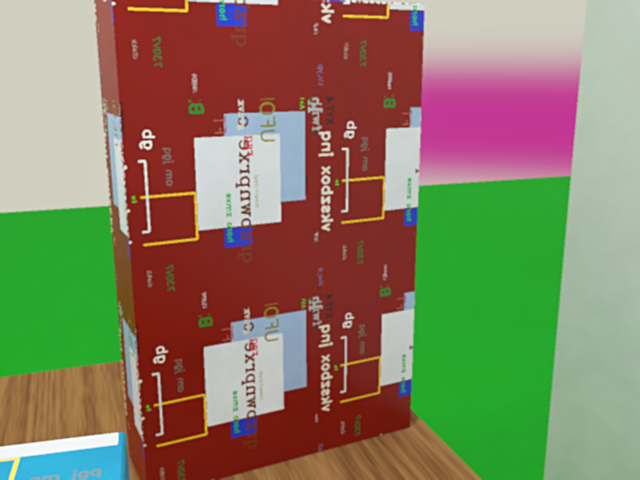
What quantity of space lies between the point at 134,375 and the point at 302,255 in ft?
0.392

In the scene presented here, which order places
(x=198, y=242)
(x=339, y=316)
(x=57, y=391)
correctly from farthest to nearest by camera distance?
(x=57, y=391) → (x=339, y=316) → (x=198, y=242)

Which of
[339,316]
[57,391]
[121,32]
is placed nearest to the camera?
[121,32]

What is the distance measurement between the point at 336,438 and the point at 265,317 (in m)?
0.105

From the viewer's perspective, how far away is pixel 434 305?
8.888 feet

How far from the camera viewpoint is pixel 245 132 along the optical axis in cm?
38.1

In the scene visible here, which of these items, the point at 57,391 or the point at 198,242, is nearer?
the point at 198,242

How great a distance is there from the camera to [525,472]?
1602 millimetres

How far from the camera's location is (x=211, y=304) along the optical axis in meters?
0.395

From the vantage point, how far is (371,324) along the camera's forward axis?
1.471ft

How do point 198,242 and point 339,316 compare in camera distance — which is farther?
point 339,316

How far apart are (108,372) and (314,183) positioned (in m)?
0.277

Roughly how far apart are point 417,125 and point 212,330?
0.177 metres

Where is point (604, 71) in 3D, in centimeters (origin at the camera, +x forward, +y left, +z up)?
(66.5, -27.4, 16.2)

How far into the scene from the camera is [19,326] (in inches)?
98.22

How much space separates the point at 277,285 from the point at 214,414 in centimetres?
8.6

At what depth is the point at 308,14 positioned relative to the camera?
382mm

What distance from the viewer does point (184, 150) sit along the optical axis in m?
0.368

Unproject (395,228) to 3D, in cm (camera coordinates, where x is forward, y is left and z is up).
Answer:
(44.0, -4.8, 0.7)

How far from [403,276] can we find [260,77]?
161mm

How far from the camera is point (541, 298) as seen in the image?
9.150 ft

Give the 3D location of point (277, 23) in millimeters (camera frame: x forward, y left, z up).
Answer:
(375, 23, 118)

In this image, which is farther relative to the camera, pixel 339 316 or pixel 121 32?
pixel 339 316
